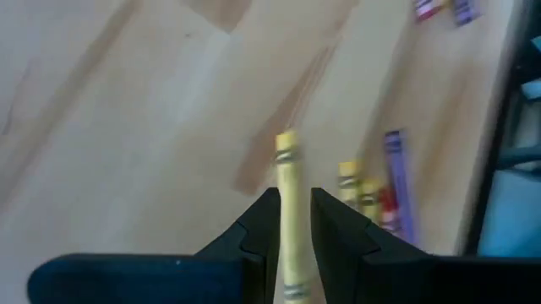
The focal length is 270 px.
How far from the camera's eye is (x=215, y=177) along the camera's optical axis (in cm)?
11.9

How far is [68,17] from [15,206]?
0.234 ft

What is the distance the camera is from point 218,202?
4.67 inches

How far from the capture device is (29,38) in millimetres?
98

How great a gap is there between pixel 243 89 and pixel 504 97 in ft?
0.66

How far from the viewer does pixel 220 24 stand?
12.4 centimetres

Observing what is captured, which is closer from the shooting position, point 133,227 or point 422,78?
point 133,227

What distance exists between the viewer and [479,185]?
7.23 inches

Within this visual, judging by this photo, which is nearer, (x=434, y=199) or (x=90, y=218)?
(x=90, y=218)

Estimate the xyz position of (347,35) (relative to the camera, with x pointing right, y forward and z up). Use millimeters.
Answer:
(42, 151, 66)

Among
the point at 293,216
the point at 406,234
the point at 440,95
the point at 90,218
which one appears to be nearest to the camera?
the point at 90,218

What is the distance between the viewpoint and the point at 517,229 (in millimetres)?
196

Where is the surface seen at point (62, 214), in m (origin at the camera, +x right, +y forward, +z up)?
(-0.075, 0.098, -0.022)

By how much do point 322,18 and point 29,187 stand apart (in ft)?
0.49

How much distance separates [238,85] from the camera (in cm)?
12.6

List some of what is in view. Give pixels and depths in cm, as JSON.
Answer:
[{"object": "purple crayon", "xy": [395, 172], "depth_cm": 15.7}, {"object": "yellow crayon", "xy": [287, 203], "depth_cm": 12.7}]

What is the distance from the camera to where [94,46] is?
4.13 inches

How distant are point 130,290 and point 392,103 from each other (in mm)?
160
